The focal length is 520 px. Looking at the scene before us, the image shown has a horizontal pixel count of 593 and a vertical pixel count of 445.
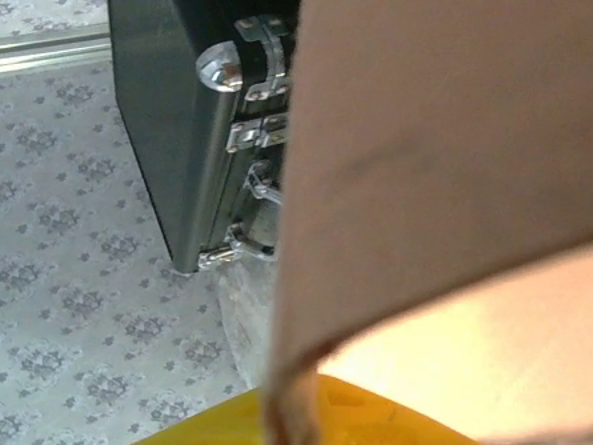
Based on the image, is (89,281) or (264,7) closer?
(264,7)

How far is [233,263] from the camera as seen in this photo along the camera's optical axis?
542 millimetres

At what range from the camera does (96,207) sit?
28.14 inches

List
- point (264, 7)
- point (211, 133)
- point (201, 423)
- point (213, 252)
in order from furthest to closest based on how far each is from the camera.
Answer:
point (213, 252), point (211, 133), point (264, 7), point (201, 423)

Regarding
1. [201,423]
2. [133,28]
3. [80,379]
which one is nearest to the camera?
[201,423]

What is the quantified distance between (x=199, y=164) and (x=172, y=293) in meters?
0.464

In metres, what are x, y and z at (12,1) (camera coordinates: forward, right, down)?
(0.627, -0.351, -0.273)

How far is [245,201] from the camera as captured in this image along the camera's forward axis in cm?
35.3

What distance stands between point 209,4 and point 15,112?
602mm

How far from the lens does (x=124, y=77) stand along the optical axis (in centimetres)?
43.0

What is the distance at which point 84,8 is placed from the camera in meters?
0.687

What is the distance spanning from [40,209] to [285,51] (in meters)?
0.581

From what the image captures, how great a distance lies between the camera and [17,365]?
2.117 ft

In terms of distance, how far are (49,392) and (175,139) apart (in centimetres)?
48.8

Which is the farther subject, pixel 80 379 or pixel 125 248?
pixel 125 248

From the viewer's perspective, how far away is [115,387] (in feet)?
2.210

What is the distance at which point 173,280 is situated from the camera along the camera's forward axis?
0.726 m

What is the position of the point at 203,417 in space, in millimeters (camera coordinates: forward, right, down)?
(77, -14, 29)

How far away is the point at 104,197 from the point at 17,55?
0.755 feet

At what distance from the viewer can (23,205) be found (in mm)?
686

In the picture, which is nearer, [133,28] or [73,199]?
[133,28]

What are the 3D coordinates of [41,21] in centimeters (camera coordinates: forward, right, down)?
(68.6, -34.3, -27.0)

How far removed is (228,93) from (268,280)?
24.6 cm
